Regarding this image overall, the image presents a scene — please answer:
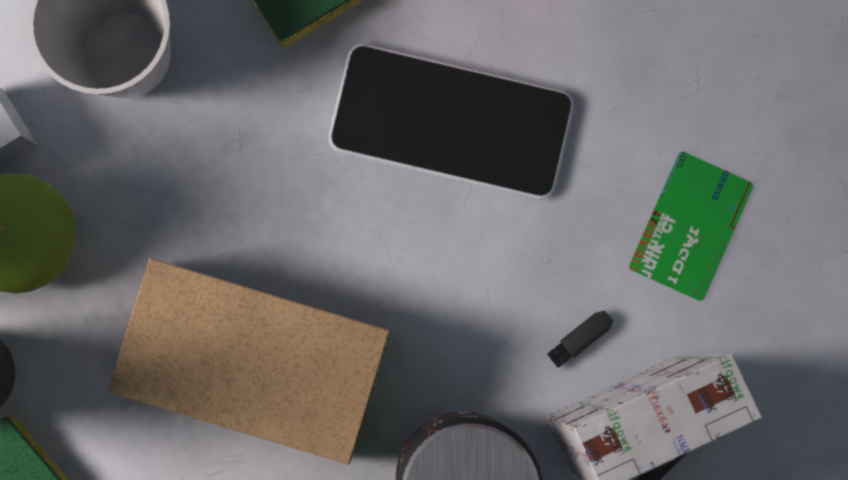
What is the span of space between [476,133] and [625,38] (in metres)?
0.12

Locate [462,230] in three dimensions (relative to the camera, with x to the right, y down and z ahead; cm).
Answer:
(2.5, -0.6, 114.0)

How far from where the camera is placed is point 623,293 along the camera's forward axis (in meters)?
1.14

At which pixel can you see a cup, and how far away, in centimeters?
(102, 44), 114.0 centimeters

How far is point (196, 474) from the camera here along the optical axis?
44.35 inches

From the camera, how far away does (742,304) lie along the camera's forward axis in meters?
1.14

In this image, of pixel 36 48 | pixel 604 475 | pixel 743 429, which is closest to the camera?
pixel 604 475

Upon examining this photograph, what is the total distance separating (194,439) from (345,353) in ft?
0.44

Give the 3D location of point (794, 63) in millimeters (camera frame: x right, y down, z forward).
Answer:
(246, -117, 1151)

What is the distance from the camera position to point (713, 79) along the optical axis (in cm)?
114.9

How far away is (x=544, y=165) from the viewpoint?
1.14m

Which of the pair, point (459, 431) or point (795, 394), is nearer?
point (459, 431)

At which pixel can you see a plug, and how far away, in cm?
(581,338), 112.6 cm

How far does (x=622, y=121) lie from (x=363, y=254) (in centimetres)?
19.2

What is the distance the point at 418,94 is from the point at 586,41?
0.386ft

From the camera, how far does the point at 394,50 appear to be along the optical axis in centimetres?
114.0

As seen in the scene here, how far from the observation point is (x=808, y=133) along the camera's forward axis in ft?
3.77

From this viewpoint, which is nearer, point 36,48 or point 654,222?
point 36,48

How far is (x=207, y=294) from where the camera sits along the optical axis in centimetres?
106.4
